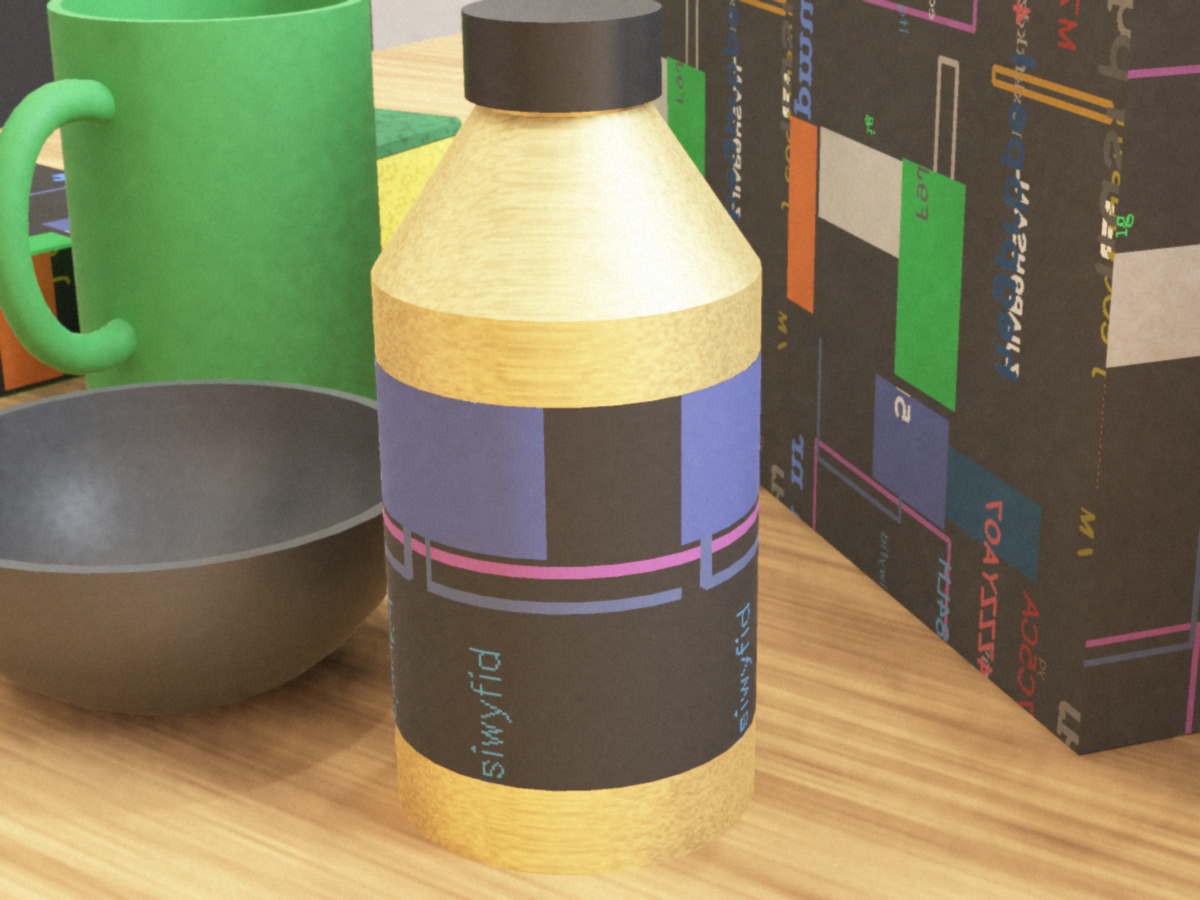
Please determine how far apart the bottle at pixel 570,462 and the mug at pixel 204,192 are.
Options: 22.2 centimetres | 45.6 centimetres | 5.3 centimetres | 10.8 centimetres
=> 22.2 centimetres
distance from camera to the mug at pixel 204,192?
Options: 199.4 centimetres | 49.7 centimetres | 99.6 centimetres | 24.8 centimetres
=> 49.7 centimetres
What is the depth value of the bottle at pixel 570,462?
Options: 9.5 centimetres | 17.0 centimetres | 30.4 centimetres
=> 30.4 centimetres
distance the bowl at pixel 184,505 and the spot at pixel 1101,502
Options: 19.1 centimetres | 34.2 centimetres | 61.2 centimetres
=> 19.1 centimetres
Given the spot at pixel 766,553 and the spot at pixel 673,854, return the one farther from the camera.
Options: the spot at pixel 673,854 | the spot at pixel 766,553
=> the spot at pixel 766,553
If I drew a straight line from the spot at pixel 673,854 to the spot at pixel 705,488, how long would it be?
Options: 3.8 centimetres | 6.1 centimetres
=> 6.1 centimetres
